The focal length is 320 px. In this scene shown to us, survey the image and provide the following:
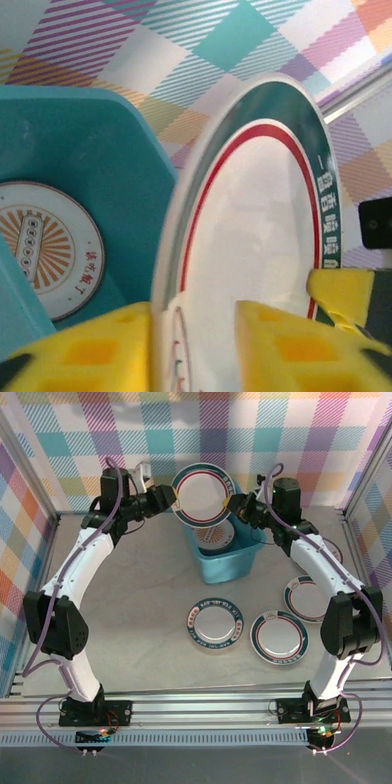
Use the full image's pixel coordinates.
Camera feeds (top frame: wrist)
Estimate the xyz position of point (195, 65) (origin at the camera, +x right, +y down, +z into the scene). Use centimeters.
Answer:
(-0.2, -17.7, 43.6)

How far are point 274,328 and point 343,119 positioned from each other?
0.743m

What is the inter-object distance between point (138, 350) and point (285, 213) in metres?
0.136

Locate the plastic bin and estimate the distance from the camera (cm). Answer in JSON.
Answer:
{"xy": [123, 163], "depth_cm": 40.3}

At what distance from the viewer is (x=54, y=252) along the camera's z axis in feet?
1.290

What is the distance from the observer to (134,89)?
1.422 ft

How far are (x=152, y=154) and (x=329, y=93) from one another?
18.64 inches

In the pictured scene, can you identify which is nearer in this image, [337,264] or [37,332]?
[37,332]

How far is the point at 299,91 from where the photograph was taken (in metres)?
0.155

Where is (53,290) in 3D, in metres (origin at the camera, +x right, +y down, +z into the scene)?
(-0.165, 0.110, 0.368)

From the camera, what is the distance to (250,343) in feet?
0.237

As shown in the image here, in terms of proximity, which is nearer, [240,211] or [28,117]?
[240,211]

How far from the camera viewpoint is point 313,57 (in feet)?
1.729

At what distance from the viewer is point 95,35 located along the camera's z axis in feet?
1.094

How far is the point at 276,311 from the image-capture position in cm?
8.1

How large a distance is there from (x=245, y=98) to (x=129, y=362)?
94mm

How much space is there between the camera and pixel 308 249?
205 millimetres

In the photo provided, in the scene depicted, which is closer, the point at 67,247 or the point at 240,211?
the point at 240,211
